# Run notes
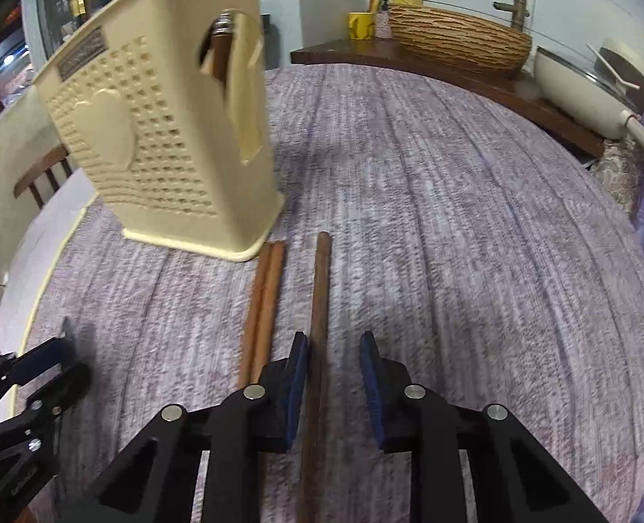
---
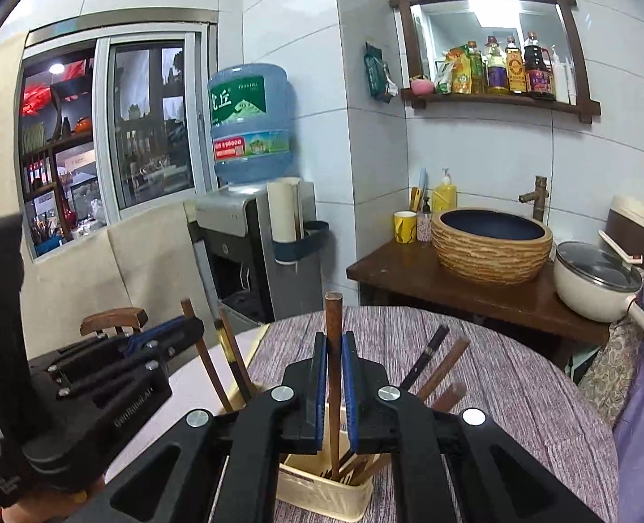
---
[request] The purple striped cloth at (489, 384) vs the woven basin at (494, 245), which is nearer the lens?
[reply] The purple striped cloth.
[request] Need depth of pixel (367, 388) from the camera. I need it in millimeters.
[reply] 80 mm.
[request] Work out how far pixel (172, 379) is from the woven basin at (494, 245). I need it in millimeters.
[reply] 746 mm.
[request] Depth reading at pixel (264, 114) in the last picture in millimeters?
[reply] 709 mm.
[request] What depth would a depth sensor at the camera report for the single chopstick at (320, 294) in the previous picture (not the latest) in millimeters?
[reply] 144 mm.
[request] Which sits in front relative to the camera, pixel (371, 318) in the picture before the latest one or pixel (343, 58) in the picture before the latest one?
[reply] Pixel (371, 318) in the picture before the latest one.
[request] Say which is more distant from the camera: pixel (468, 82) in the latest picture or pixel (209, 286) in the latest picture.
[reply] Pixel (209, 286) in the latest picture.
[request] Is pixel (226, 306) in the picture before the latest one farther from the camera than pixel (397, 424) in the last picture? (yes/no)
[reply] Yes.
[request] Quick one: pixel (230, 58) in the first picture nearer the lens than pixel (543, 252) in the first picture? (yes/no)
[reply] Yes.
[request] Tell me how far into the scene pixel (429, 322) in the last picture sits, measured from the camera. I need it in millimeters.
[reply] 539 mm.
